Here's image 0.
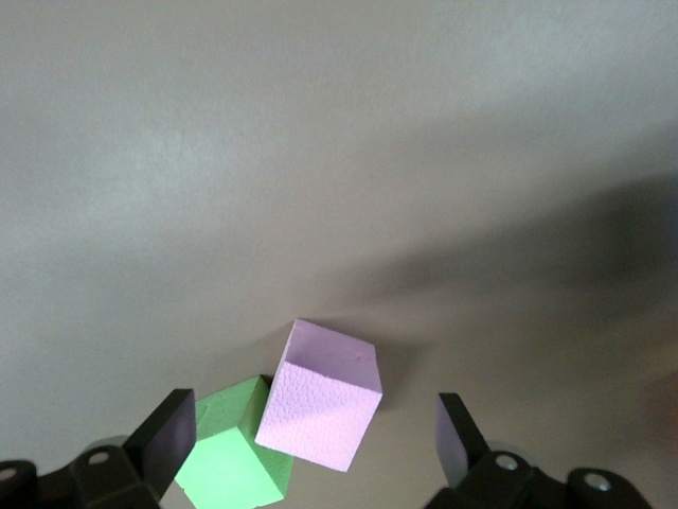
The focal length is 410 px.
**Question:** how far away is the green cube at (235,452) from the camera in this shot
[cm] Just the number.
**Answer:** 25.2

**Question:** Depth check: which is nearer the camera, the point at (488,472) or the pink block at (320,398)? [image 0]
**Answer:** point at (488,472)

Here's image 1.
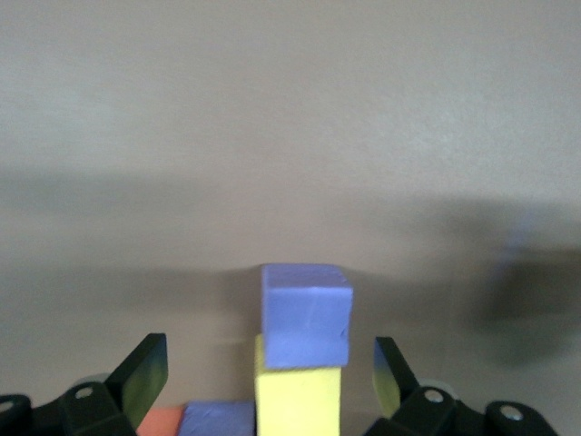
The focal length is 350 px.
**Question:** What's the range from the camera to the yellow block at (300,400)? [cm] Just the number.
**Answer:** 24.9

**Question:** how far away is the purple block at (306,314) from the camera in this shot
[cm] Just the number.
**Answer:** 23.8

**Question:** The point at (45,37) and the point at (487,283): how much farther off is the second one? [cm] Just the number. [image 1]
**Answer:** 6.2

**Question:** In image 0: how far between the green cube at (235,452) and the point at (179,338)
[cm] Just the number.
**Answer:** 9.4

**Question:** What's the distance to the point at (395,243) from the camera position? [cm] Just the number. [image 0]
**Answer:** 27.7

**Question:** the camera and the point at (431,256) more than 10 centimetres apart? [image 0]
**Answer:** yes

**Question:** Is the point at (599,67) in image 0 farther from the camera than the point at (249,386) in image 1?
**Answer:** no

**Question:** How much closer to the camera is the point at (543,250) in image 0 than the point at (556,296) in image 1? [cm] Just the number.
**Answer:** 4.2

